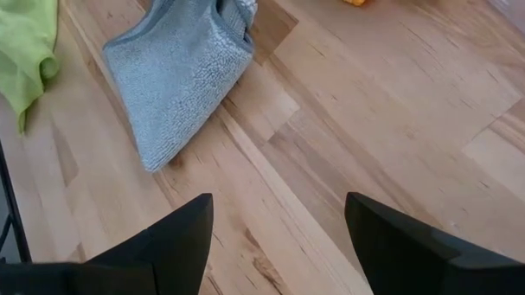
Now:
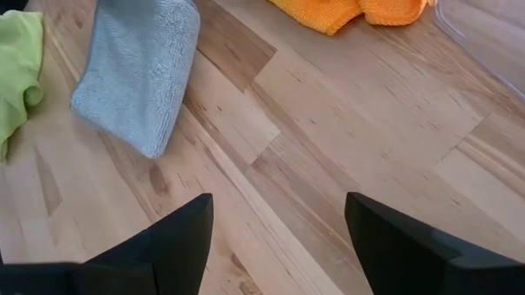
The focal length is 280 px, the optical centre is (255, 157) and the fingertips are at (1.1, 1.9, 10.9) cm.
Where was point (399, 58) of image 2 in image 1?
[431, 30]
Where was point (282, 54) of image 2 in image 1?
[304, 26]
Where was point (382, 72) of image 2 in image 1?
[412, 45]
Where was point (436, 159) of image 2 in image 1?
[466, 139]
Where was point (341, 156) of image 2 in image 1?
[362, 133]
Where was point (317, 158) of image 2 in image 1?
[337, 135]
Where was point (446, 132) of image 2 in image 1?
[480, 111]
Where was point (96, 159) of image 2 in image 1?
[111, 132]
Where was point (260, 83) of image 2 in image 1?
[279, 56]
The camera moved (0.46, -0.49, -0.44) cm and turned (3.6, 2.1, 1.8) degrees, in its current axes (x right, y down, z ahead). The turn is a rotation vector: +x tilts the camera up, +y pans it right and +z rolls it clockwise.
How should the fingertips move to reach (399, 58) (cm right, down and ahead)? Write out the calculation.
In image 1: (431, 30)
Lens distortion: small, but the parallax is too slight for a reliable depth
Depth by eye ≈ 17.9 cm
Right of the camera = (x − centre x) × depth ÷ focal length = (399 − 255) × 17.9 ÷ 280 = 9.2 cm
Down from the camera = (y − centre y) × depth ÷ focal length = (58 − 157) × 17.9 ÷ 280 = -6.3 cm
Offset = (right, down, depth) − fingertips = (9.2, -6.3, 17.9) − (1.1, 1.9, 10.9) = (8.1, -8.2, 7.0) cm
Between the fingers? no
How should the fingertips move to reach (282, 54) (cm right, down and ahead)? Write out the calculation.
In image 1: (304, 26)
Lens distortion: small
Corrected for the turn = (304, 26) rotated by (-3.6, -2.1, -1.8) degrees = (289, 46)
Parallax in y = 46 − 54 = -8 px, too small to triangulate
Depth by eye ≈ 21.9 cm
Right of the camera = (x − centre x) × depth ÷ focal length = (282 − 255) × 21.9 ÷ 280 = 2.1 cm
Down from the camera = (y − centre y) × depth ÷ focal length = (54 − 157) × 21.9 ÷ 280 = -8.1 cm
Offset = (right, down, depth) − fingertips = (2.1, -8.1, 21.9) − (1.1, 1.9, 10.9) = (1.0, -10.0, 11.0) cm
Between the fingers? no
